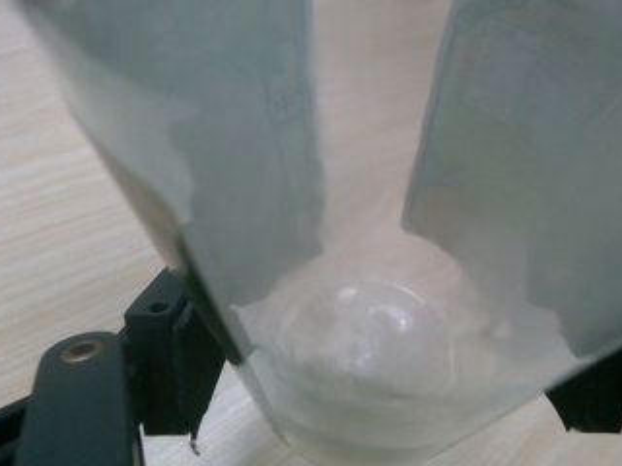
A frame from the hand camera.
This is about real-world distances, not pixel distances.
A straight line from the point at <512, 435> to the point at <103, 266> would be 0.175 m long.
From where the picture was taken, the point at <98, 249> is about 0.188 m away.
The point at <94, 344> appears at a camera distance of 0.065 m.
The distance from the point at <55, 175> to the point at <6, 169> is 0.024 m.
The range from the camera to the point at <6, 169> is 0.213 m.
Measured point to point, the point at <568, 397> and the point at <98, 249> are 0.182 m apart.
